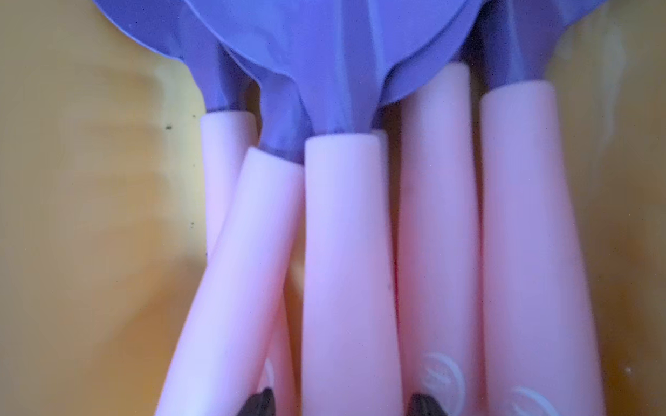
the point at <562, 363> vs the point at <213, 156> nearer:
the point at <562, 363>
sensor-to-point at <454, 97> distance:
9 centimeters
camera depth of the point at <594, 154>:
9 centimeters
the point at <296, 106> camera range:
9 centimeters
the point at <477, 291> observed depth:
9 centimeters
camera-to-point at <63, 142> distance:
10 centimeters
